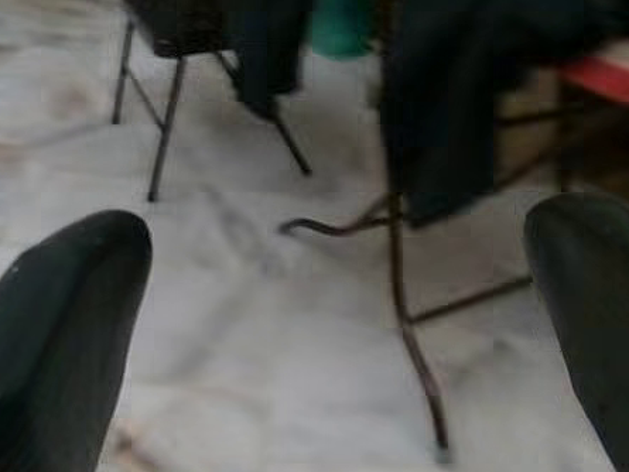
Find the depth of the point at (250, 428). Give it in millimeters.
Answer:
The point at (250, 428) sits about 890 mm away.
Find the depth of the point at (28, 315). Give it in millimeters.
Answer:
The point at (28, 315) sits about 61 mm away.
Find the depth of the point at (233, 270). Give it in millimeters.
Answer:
The point at (233, 270) sits about 1142 mm away.
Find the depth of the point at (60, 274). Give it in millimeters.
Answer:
The point at (60, 274) sits about 68 mm away.
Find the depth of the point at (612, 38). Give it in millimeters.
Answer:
The point at (612, 38) sits about 457 mm away.
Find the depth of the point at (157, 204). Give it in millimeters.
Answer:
The point at (157, 204) sits about 1264 mm away.
